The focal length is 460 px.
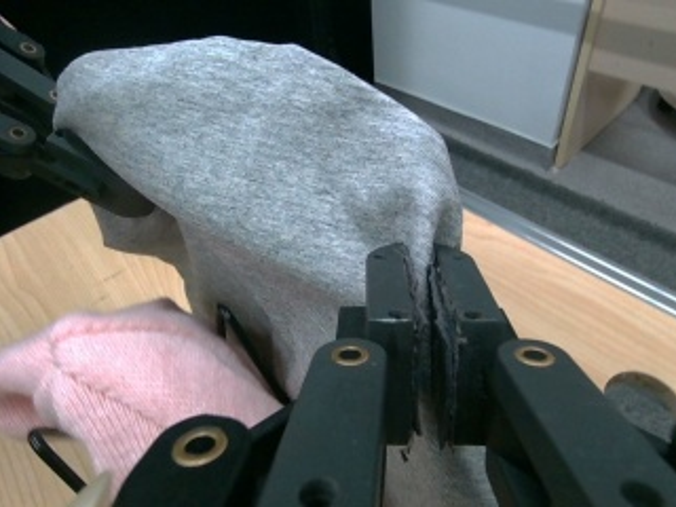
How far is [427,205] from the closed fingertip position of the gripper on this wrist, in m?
0.02

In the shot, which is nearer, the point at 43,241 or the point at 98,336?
the point at 98,336

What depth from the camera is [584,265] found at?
1.10 m

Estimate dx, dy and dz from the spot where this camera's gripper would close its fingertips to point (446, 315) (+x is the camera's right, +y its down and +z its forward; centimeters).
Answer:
(0.1, 0.5, -2.9)

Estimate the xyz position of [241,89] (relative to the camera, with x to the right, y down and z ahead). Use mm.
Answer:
(-29, -51, 145)

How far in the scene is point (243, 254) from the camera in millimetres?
139

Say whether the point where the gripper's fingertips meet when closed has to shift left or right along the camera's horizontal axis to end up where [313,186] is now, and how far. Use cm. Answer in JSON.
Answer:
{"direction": "left", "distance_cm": 2.5}

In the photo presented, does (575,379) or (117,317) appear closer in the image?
(575,379)

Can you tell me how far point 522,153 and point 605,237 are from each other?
0.41m

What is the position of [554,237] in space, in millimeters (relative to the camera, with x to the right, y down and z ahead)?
(581, -42, 1183)

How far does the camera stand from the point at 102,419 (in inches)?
5.07

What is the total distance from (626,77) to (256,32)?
1030 mm

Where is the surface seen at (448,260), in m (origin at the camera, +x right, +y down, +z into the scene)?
(0.025, 0.002, 0.101)

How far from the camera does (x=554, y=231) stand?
1.21 m

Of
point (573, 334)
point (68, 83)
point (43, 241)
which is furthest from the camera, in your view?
point (43, 241)

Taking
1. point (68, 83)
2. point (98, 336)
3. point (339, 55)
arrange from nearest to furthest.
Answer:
point (98, 336) → point (68, 83) → point (339, 55)

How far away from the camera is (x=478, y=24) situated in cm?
130.3

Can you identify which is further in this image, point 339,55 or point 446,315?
point 339,55

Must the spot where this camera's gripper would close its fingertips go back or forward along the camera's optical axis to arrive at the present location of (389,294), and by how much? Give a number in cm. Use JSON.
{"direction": "back", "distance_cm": 2.6}

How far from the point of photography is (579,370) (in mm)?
63

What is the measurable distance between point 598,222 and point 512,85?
0.48 m

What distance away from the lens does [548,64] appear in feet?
3.99

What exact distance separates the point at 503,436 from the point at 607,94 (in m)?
1.63

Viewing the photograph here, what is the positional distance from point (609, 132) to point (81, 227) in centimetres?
159.1

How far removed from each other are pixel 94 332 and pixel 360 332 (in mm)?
90

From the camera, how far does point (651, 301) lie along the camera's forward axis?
3.291 ft

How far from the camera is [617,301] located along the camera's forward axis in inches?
13.64
